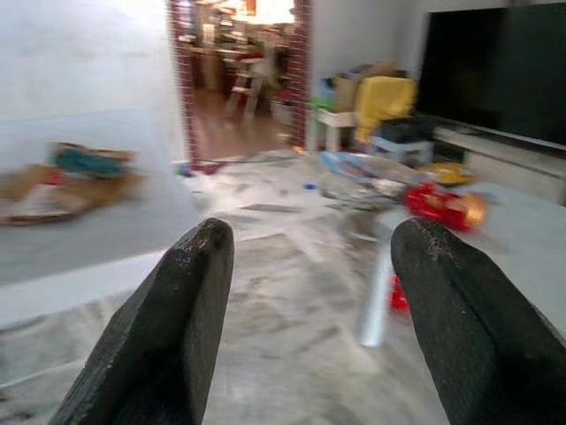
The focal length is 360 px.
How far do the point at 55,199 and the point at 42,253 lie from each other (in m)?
0.109

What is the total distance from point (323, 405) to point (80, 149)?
881 millimetres

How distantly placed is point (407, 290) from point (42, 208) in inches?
19.52

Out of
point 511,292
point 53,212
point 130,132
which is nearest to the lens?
point 511,292

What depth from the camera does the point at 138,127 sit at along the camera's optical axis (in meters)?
0.902

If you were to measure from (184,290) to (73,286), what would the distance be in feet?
1.184

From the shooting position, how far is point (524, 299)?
0.066 metres

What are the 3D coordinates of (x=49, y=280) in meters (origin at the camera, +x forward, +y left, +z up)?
(0.351, 0.229, -0.070)

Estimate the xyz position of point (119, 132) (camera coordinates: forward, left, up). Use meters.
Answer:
(0.863, 0.393, 0.183)

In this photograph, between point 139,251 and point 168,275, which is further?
point 139,251

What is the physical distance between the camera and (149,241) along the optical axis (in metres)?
0.406

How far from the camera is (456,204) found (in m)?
0.900

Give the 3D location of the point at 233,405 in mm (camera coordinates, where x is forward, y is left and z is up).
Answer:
(1000, 141, -549)

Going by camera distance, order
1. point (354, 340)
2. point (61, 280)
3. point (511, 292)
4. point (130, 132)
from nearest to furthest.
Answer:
point (511, 292) → point (61, 280) → point (130, 132) → point (354, 340)

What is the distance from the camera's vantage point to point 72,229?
43.3cm

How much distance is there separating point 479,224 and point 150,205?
84.2cm

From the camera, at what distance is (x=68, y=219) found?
45.5 cm

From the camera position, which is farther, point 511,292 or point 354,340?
point 354,340

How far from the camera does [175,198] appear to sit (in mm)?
505

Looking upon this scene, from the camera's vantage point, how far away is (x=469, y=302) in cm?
6.5

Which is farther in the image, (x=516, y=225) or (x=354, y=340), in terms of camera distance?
(x=354, y=340)

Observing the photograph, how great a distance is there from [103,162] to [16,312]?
23.2 cm

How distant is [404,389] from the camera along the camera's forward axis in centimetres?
103.2
